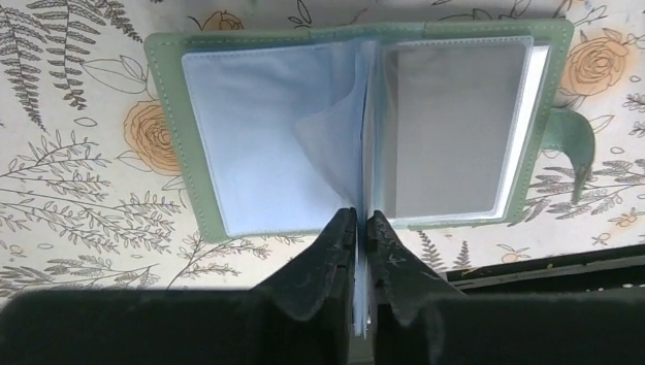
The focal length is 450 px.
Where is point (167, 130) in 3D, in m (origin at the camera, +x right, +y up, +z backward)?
(-0.069, 0.024, -0.205)

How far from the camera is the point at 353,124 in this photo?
181 millimetres

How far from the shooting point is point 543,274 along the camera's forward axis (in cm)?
25.1

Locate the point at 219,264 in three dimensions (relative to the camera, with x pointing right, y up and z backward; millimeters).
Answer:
(-57, -46, -257)

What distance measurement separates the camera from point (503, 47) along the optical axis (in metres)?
0.162

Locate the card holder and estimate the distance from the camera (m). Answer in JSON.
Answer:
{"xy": [165, 92], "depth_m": 0.191}

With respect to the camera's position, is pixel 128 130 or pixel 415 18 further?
pixel 128 130

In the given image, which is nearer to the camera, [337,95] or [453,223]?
[337,95]

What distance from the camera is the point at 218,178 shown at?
8.35 inches

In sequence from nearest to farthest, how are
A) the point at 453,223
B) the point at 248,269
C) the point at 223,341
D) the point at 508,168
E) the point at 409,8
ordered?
the point at 223,341, the point at 409,8, the point at 508,168, the point at 453,223, the point at 248,269

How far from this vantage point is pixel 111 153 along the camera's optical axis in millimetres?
214

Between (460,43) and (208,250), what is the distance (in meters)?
0.169

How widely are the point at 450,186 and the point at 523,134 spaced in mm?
39

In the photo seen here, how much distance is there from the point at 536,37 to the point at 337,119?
0.280 feet

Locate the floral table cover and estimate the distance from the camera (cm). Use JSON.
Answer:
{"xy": [51, 2], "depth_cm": 17.4}

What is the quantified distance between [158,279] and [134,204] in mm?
56

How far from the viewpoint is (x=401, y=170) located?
0.634 ft

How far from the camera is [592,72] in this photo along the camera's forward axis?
0.174 metres

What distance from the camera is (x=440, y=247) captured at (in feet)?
0.789
